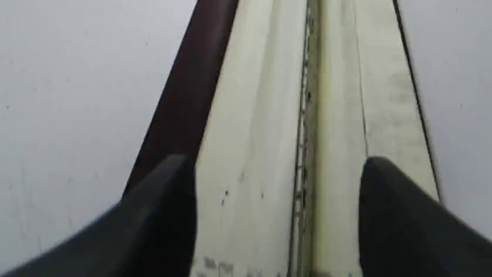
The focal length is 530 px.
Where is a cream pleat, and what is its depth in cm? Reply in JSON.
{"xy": [250, 142], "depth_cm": 21.8}
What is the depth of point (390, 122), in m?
0.215
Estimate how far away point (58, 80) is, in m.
0.250
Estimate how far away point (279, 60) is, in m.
0.227
